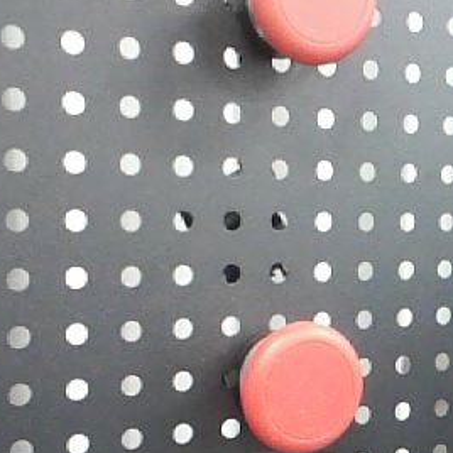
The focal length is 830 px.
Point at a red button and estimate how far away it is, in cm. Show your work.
Location: (300, 391)
Edge pixels: (239, 387), (362, 387)
Span in the image = 362 - 239 = 123 px
Physical span: about 3.7 cm
Depth = focal length * physical span / span in the image = 830 * 3.7 / 123 = 25.0 cm
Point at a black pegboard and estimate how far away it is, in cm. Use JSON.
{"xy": [10, 186], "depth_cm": 22.3}
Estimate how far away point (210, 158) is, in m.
0.24
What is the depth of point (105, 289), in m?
0.24
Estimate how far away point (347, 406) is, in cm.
24.5
